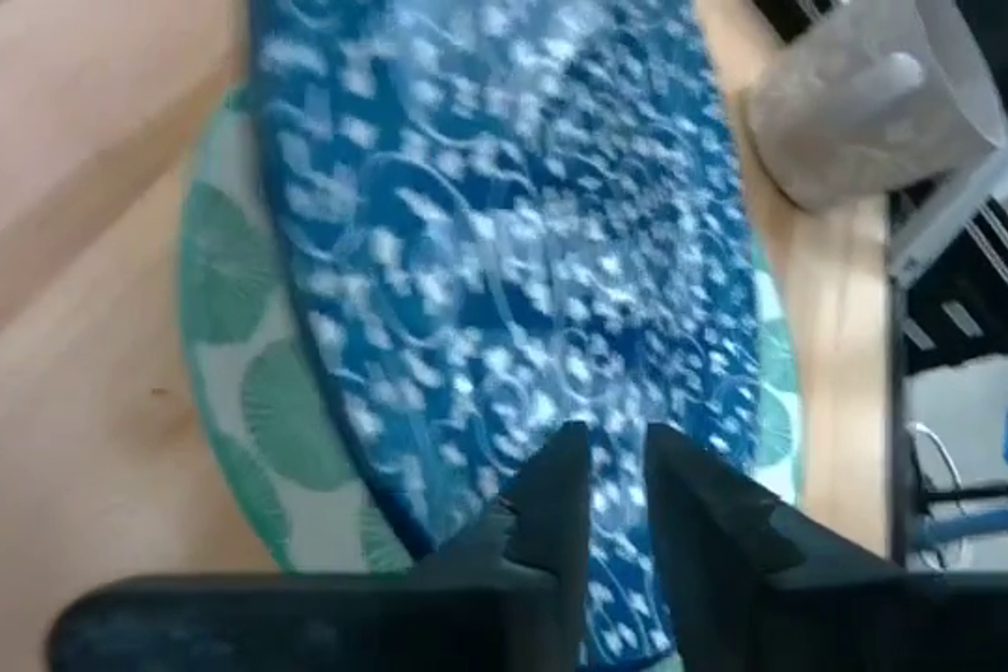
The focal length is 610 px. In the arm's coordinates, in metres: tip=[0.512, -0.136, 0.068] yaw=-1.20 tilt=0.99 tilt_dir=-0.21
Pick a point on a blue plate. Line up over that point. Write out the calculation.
Blue plate: at (503, 168)
Going straight down, the gripper lands at: (444, 495)
Offset right in the image ≈ -0.009 m (measured parallel to the ground, though from here the point appears right of the landing spot)
Offset up in the image ≈ 0.080 m
Image right, in the arm's axes = (cos(yaw), sin(yaw)) = (cos(-1.20), sin(-1.20)) = (0.362, -0.932)
Image up, in the arm's axes = (-sin(yaw), cos(yaw)) = (0.932, 0.362)
Move = offset right × image right + offset up × image up = -0.009 × (0.362, -0.932) + 0.080 × (0.932, 0.362) = (0.071, 0.037) m
Target = tip + move = (0.512, -0.136) + (0.071, 0.037) = (0.583, -0.099) m
Distance to move = √(0.071² + 0.037²) = 0.080 m
Lined up before moving (within 0.02 m)? 0.080 ≥ 0.02, so no
